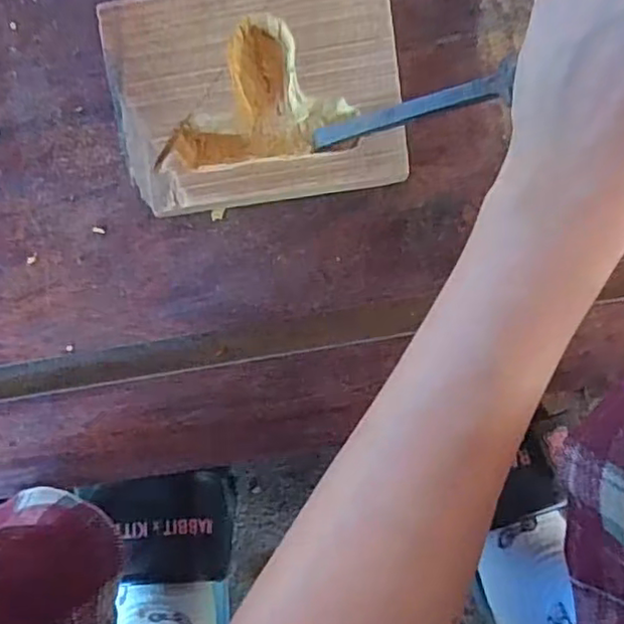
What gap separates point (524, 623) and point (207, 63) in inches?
15.40

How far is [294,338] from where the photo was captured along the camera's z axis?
347 millimetres

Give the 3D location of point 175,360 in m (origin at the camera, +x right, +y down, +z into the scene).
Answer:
(-0.075, 0.027, 0.351)

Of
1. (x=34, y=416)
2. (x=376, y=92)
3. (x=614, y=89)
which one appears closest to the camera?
(x=614, y=89)

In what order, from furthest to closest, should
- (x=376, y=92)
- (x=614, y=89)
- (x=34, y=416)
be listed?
1. (x=34, y=416)
2. (x=376, y=92)
3. (x=614, y=89)

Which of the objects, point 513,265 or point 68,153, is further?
point 68,153

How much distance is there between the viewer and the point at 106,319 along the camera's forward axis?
0.35 m

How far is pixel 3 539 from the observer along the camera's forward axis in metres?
0.28

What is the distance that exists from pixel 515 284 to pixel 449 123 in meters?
0.16

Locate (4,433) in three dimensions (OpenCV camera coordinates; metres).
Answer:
(-0.173, 0.068, 0.355)

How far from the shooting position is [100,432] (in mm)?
354

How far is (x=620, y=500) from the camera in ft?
0.94

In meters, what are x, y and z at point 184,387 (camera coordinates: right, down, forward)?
(-0.070, 0.042, 0.350)

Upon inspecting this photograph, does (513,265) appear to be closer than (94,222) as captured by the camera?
Yes

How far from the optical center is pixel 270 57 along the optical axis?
338 millimetres

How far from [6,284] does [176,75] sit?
0.480ft

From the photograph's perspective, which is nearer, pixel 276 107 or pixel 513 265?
pixel 513 265

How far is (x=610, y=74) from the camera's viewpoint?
8.09 inches

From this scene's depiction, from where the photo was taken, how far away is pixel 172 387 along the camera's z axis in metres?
0.35

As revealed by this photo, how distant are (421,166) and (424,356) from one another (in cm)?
15.5

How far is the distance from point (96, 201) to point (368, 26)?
0.17 metres

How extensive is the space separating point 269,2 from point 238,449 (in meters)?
0.23

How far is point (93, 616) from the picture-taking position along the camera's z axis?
321 mm
